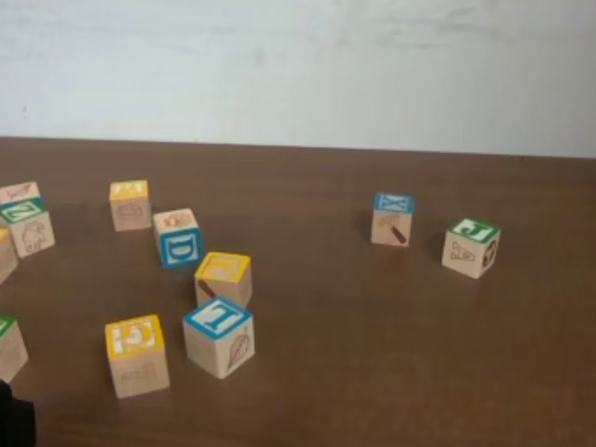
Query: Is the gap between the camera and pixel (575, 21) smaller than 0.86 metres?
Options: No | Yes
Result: Yes
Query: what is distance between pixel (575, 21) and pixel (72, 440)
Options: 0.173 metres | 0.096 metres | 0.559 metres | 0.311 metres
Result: 0.559 metres
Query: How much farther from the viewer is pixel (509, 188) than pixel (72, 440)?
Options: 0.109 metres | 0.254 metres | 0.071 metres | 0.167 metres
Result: 0.254 metres
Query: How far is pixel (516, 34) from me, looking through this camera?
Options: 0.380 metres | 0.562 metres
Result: 0.562 metres
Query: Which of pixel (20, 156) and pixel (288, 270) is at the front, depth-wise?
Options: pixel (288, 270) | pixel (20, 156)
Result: pixel (288, 270)
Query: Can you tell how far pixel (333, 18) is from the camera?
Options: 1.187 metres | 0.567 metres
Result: 0.567 metres
